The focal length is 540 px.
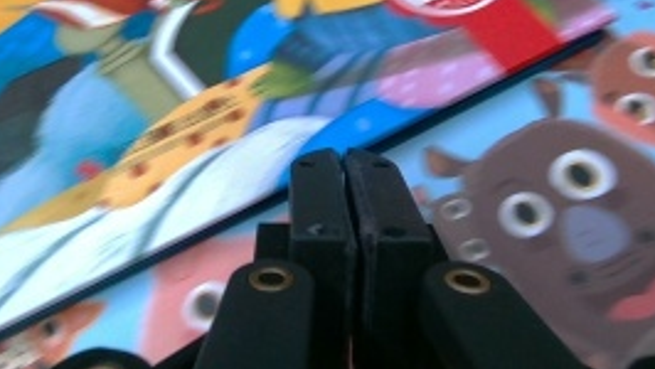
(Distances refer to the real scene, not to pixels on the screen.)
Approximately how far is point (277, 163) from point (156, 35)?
50mm

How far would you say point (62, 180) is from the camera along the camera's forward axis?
0.383ft

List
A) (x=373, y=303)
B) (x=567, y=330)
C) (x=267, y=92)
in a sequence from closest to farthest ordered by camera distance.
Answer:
1. (x=373, y=303)
2. (x=567, y=330)
3. (x=267, y=92)

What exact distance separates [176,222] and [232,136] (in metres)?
0.02

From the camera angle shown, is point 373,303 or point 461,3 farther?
point 461,3

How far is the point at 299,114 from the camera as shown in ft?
0.40

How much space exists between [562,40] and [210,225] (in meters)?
0.09

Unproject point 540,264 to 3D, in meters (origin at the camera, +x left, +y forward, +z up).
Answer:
(-0.042, 0.111, -0.016)

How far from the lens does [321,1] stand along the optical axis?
0.14m

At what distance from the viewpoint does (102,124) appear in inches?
4.83

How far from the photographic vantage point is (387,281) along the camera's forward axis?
0.229 feet

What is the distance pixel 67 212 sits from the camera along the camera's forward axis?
0.11 m

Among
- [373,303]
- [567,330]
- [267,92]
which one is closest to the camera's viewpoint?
[373,303]

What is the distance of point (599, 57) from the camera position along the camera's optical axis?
132 mm

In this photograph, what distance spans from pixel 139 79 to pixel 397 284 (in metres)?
0.09

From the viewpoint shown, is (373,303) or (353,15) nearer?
(373,303)

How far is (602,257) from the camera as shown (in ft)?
0.36

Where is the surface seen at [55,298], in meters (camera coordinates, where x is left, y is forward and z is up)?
(0.056, 0.106, -0.023)

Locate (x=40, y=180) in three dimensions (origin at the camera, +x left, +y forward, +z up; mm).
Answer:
(66, 117, 1)

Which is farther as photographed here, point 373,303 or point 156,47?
point 156,47

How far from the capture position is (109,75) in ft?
0.42

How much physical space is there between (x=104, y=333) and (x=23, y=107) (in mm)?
61
